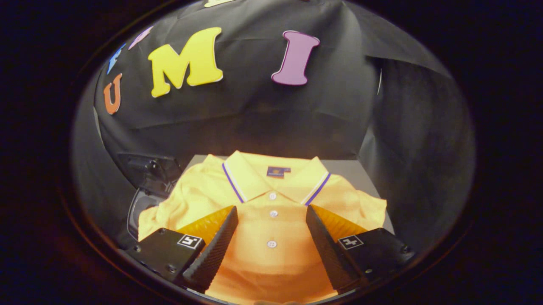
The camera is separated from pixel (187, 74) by 35.1 centimeters.
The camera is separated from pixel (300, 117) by 57.8 centimeters.
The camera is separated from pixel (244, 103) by 50.5 centimeters.
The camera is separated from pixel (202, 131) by 56.8 centimeters.
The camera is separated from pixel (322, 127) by 57.9 centimeters.
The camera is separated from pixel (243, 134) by 61.1 centimeters.
